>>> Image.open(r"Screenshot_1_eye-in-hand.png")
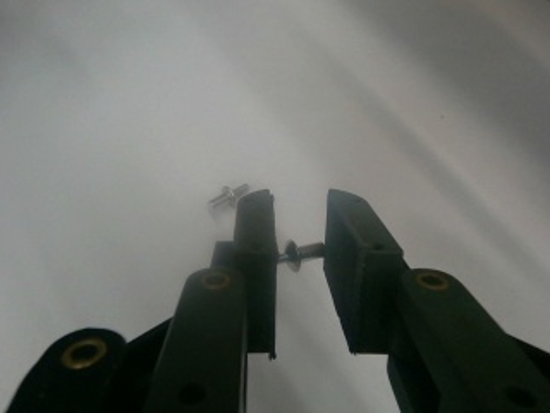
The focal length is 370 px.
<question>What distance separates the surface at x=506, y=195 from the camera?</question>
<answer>152 mm</answer>
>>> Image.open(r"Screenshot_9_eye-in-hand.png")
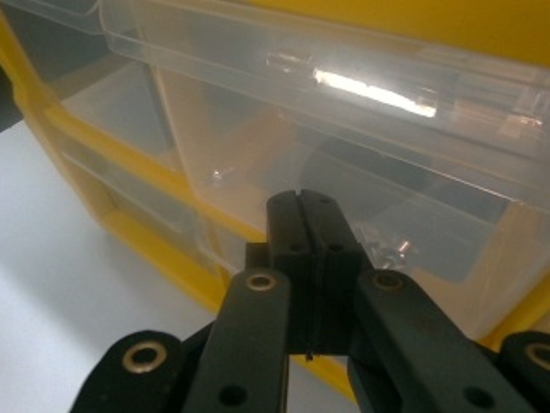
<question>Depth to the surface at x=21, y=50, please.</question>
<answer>184 mm</answer>
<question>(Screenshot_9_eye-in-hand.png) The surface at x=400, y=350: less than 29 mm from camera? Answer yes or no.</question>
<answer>No</answer>
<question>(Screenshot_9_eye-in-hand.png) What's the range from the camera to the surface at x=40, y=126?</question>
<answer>214 mm</answer>
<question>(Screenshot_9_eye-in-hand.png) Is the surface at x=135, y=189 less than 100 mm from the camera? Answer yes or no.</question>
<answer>No</answer>
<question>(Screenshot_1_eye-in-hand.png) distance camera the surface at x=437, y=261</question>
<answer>146 mm</answer>
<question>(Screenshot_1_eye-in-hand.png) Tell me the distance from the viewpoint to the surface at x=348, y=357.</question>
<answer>138 mm</answer>
